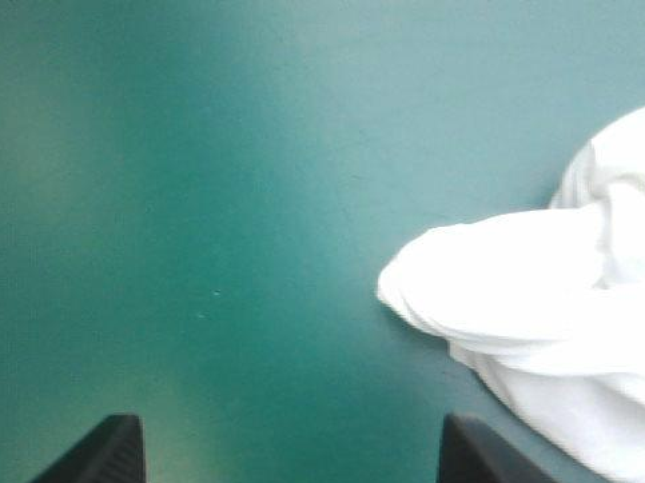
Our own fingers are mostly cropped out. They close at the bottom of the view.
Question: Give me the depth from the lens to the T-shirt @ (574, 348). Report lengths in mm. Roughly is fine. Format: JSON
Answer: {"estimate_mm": 271}

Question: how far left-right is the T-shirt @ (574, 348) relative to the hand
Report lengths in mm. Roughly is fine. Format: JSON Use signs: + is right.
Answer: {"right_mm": 116}

